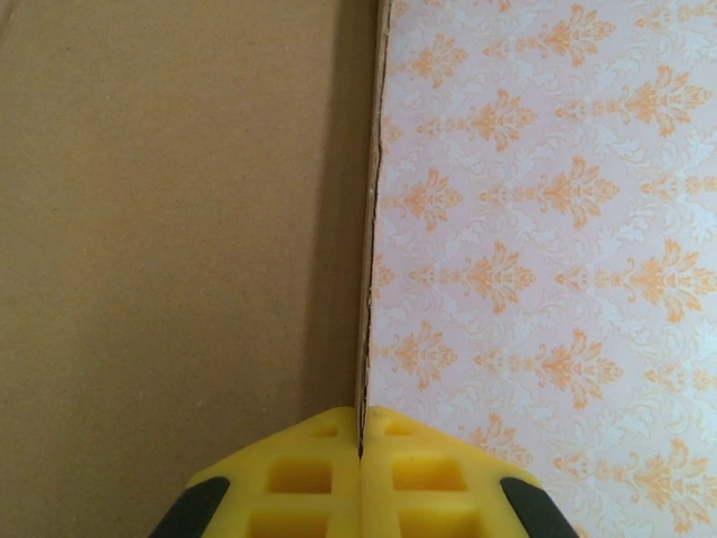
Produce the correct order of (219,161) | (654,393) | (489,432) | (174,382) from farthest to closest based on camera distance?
1. (489,432)
2. (654,393)
3. (219,161)
4. (174,382)

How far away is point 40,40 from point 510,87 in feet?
1.15

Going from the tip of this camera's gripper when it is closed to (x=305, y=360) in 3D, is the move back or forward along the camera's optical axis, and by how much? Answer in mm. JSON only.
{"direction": "forward", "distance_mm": 44}

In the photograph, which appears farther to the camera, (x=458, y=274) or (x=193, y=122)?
(x=458, y=274)

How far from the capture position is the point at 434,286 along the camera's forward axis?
1.291 ft

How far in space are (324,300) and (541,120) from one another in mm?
322

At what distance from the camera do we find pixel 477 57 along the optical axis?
0.41 m

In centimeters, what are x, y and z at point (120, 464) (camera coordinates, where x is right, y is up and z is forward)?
(-7.7, -6.3, 13.7)

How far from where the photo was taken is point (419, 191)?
0.41 metres

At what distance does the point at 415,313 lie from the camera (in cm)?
39.7

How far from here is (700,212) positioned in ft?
1.06

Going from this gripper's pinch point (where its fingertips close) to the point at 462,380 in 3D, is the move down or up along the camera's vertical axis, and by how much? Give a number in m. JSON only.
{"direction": "down", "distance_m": 0.062}

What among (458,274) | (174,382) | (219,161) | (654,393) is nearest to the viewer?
(174,382)

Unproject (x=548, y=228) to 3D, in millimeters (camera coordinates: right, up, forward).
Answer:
(154, 31, 363)

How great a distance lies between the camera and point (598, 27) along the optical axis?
37.4 centimetres

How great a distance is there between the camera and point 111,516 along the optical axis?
0.13m

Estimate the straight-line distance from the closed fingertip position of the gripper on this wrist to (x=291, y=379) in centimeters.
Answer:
4.8

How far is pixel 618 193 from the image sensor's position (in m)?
0.35

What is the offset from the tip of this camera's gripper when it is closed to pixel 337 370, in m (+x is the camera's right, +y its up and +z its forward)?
(-0.008, 0.003, 0.039)

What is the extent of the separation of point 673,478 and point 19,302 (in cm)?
39.3

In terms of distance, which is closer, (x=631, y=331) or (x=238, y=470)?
(x=238, y=470)

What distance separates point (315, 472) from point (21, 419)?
13.0 cm

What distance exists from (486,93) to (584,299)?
8.08 inches

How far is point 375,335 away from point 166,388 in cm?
27.9

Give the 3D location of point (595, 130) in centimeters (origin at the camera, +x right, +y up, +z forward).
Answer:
(19.3, 11.2, 36.1)

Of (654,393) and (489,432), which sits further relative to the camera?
(489,432)

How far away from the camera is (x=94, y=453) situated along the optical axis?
0.458 feet
